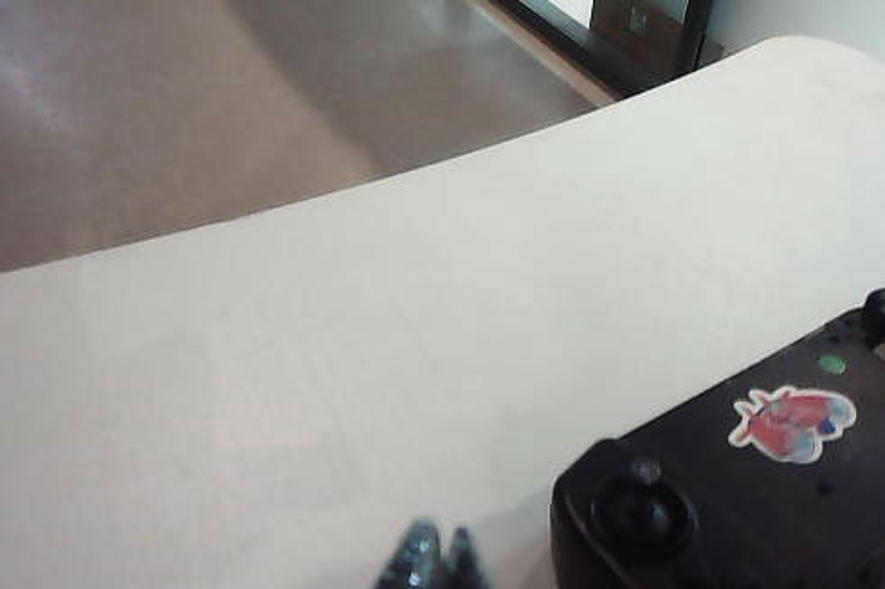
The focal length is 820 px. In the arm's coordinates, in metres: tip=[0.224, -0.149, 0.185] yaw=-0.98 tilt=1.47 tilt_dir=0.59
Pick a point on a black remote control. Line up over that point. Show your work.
Black remote control: at (714, 528)
Spot straight below the gripper: below the image
Error right in the image: about 0.071 m
Error up in the image: about 0.095 m
Image right, in the arm's axes = (cos(yaw), sin(yaw)) = (cos(-0.98), sin(-0.98)) = (0.557, -0.830)
Image up, in the arm's axes = (-sin(yaw), cos(yaw)) = (0.830, 0.557)
Move = error right * image right + error up * image up = 0.071 * (0.557, -0.830) + 0.095 * (0.830, 0.557) = (0.118, -0.006) m
Target = tip + move = (0.224, -0.149) + (0.118, -0.006) = (0.342, -0.155) m
Length of the move = sqrt(0.118^2 + (-0.006)^2) = 0.118 m
Lined up to begin with (within 0.02 m)? 0.118 >= 0.02, so no
